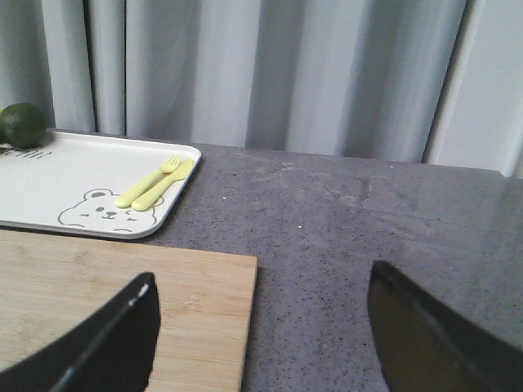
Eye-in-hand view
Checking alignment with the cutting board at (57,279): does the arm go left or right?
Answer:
Left
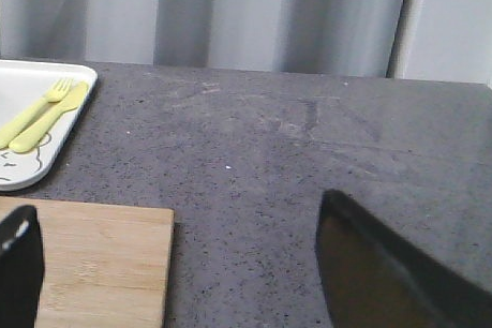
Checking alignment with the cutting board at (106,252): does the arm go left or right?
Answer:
Left
